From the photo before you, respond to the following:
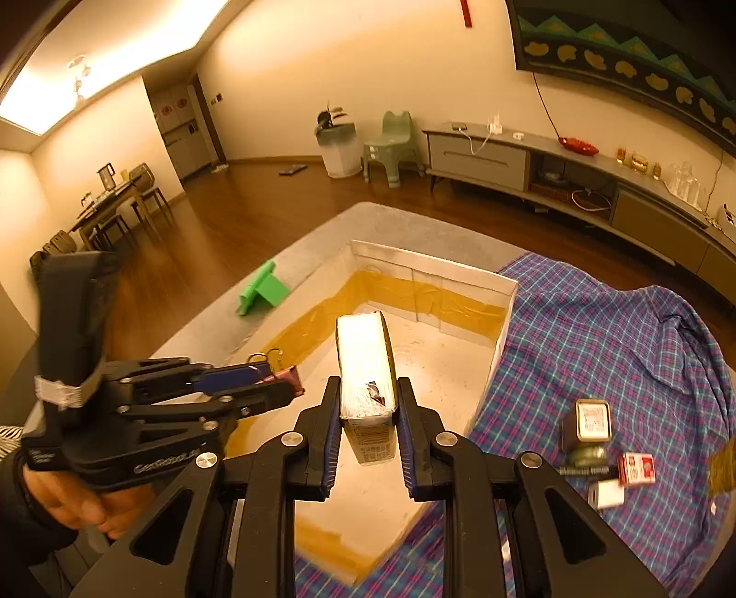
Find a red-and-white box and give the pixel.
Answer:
(636, 467)

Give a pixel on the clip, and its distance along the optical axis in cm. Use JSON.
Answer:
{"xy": [290, 375], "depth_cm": 17.7}

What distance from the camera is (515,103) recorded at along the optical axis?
44.13 inches

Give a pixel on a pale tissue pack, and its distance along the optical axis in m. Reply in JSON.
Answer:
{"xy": [365, 363], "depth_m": 0.113}

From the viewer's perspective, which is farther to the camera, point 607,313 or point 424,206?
point 424,206

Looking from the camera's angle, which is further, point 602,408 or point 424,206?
point 424,206

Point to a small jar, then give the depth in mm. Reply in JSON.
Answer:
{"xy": [589, 457], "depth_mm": 191}

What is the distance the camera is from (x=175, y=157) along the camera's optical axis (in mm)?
3598

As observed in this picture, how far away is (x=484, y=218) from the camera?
1410mm

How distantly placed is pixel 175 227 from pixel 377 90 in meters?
2.411

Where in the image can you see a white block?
(606, 494)

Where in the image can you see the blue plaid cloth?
(621, 349)

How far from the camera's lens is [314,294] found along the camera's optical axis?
0.342m

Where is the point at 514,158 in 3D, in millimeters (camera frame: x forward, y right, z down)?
(1121, 728, -766)

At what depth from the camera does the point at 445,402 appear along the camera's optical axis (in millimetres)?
310

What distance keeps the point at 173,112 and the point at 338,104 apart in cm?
397.7

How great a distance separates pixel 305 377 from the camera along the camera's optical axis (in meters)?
0.368

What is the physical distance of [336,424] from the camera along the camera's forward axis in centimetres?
9.1

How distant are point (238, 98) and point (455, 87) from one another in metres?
3.075

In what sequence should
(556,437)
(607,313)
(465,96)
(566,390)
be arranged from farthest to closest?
(465,96), (607,313), (566,390), (556,437)

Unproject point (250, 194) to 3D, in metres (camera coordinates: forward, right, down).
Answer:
(2.449, -1.171, -1.164)

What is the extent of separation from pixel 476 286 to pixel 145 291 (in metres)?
2.285

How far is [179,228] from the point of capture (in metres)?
2.376
